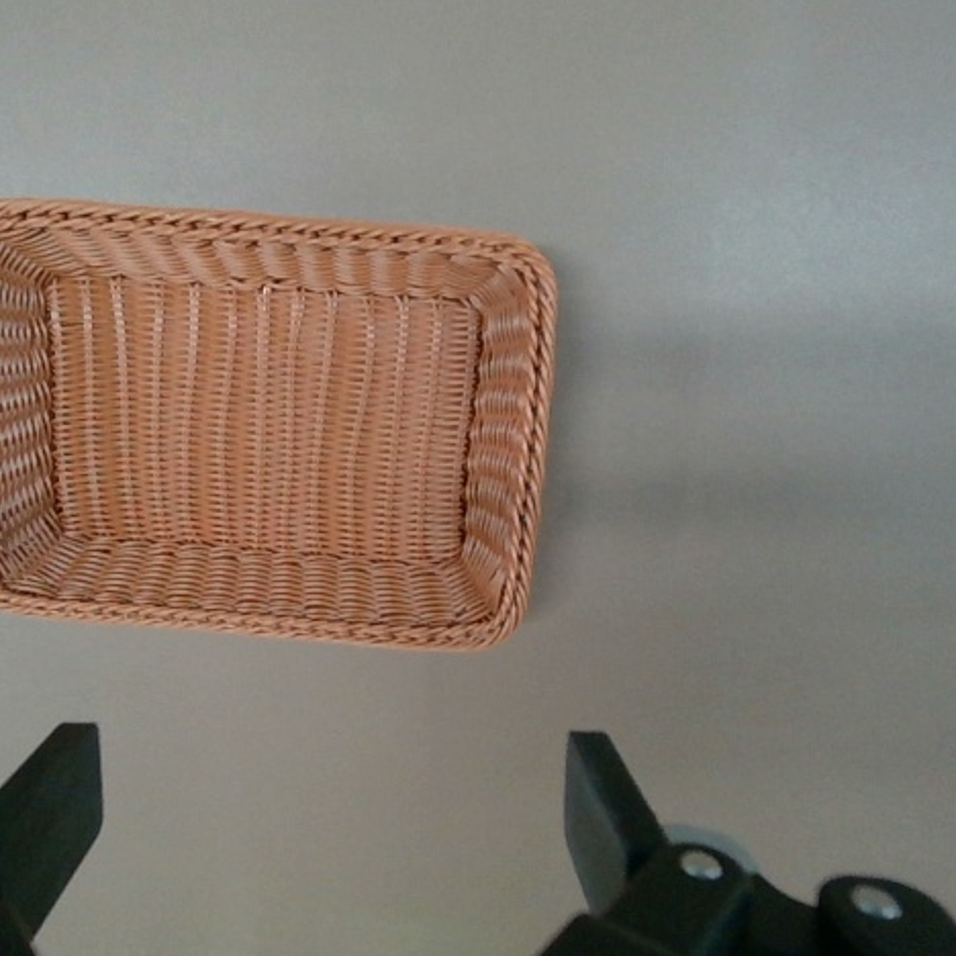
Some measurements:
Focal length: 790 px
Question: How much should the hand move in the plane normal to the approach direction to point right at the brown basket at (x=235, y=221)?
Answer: 7.2 cm to the left / 17.7 cm up

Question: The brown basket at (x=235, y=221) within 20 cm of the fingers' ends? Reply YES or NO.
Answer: NO

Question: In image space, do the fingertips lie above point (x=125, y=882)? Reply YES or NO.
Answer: YES

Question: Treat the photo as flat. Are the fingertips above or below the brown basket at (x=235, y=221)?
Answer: below

